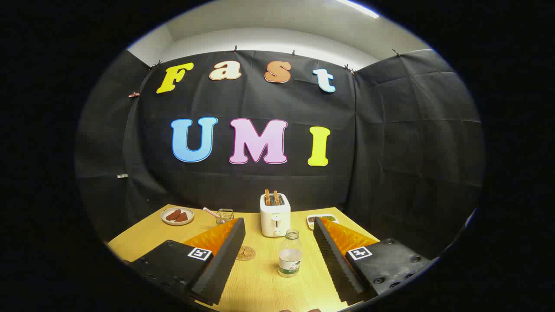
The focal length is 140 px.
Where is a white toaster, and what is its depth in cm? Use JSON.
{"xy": [274, 213], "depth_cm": 49.7}
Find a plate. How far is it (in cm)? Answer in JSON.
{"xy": [166, 212], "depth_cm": 55.1}
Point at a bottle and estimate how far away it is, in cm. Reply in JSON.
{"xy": [289, 246], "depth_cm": 24.9}
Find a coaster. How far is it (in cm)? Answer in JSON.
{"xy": [247, 252], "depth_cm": 37.2}
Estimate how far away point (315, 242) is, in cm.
45.6
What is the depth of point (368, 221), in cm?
82.8
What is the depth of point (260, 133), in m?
0.82
